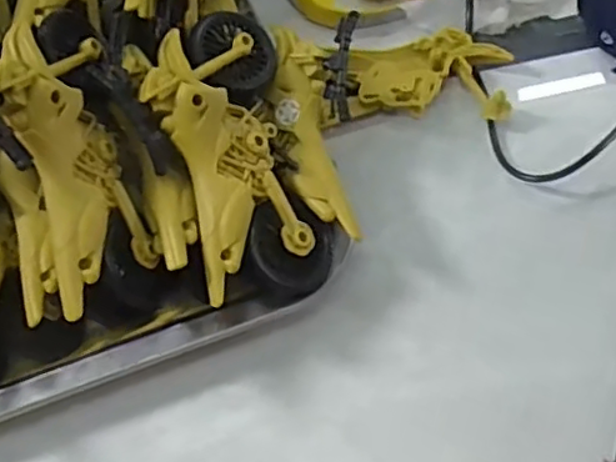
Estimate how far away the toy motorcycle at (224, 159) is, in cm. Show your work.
Edges: (199, 20), (287, 301)
True size ≈ 12.0 cm
Size in pixels = sqrt((287 - 199)^2 + (301 - 20)^2) = 294 px
Focal length ≈ 720 px
Distance from the camera = focal length * true size / size in pixels = 720 * 12.0 / 294 = 29.4 cm
